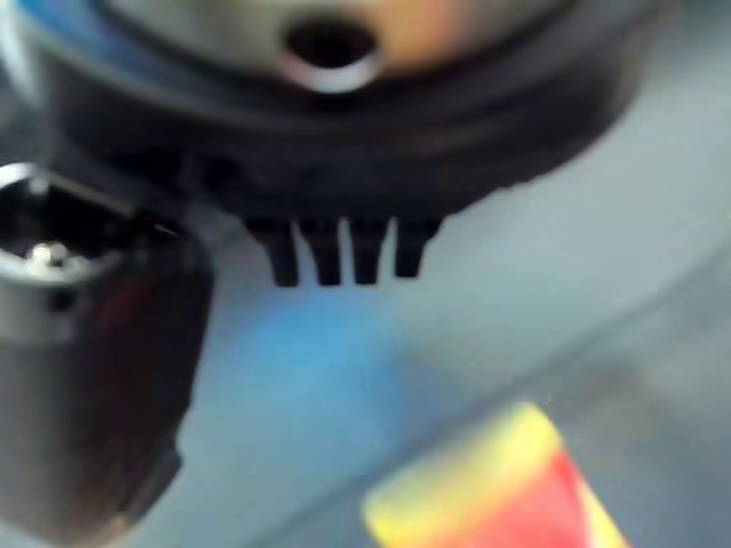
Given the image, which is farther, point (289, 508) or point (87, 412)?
point (289, 508)

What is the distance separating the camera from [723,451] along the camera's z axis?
216 mm

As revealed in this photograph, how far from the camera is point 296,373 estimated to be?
11.93 inches

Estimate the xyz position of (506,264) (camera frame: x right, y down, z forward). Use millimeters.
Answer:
(123, -19, 298)

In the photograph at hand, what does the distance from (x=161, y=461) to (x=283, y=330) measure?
0.217 metres

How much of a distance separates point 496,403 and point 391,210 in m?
0.237

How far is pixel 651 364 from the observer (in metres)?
0.245

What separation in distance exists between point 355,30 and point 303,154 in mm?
19

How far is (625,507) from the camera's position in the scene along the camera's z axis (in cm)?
21.9

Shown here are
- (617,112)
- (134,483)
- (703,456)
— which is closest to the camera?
(617,112)

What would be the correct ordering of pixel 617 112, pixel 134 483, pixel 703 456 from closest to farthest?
pixel 617 112 < pixel 134 483 < pixel 703 456

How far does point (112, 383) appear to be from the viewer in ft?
0.227

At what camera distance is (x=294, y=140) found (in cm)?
5.2

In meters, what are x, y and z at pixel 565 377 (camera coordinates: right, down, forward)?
(0.150, 0.068, 0.257)

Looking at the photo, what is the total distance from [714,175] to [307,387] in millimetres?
386

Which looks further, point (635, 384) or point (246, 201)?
point (635, 384)

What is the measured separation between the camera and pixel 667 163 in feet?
0.974

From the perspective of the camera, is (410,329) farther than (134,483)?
Yes

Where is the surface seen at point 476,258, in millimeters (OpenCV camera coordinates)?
(100, -24, 305)

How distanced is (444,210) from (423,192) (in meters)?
0.012

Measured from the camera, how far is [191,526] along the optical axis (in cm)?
28.0

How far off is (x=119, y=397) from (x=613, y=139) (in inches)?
15.75

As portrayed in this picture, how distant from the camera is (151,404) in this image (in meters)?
0.082
